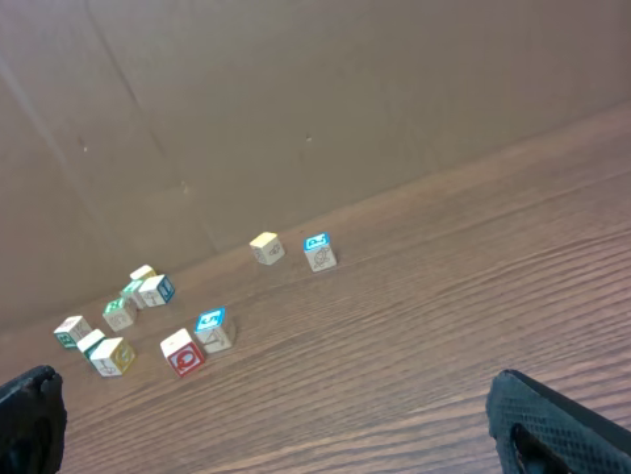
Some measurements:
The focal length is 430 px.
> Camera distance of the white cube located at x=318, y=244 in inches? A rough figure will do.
19 in
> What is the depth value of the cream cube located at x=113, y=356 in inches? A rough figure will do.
18 in
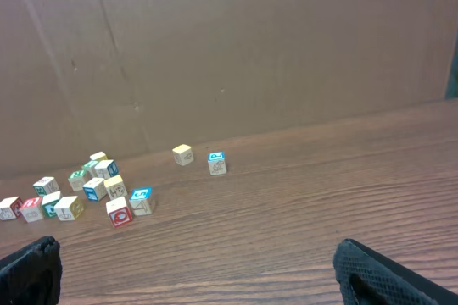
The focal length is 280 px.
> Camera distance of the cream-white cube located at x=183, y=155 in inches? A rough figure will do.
21 in
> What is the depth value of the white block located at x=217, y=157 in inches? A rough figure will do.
19 in
